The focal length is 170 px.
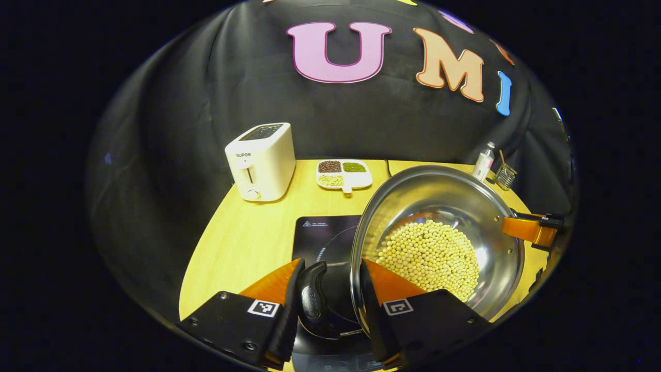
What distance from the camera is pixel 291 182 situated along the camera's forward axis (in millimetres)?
464

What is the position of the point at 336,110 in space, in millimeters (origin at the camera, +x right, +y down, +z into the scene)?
(20, -285, 477)

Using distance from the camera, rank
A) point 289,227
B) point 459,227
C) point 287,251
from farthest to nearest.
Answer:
point 289,227 > point 287,251 > point 459,227

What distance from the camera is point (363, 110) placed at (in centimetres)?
47.3

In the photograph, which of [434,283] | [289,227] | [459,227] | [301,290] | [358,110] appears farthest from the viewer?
[358,110]

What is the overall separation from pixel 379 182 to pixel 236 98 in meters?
0.577

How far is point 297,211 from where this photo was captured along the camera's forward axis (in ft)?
1.200

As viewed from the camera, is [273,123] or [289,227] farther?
[273,123]

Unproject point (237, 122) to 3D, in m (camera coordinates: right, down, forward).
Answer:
(-0.333, -0.268, 0.477)

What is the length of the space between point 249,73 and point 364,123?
0.446m

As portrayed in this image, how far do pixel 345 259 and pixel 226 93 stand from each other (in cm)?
63.4

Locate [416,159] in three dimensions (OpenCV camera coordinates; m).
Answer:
(0.347, -0.131, 0.595)

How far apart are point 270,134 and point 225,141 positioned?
10.65 inches

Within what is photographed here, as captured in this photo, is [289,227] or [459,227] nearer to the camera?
[459,227]

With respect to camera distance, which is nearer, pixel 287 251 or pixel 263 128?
pixel 287 251

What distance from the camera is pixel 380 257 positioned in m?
0.173

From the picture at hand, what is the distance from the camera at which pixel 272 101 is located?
1.478 feet

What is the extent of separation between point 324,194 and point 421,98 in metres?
0.480

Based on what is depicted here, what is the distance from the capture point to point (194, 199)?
0.422 metres

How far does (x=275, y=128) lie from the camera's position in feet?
1.333

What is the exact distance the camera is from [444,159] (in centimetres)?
57.7

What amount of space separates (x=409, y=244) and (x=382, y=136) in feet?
1.524

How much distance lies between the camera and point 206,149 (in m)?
0.442
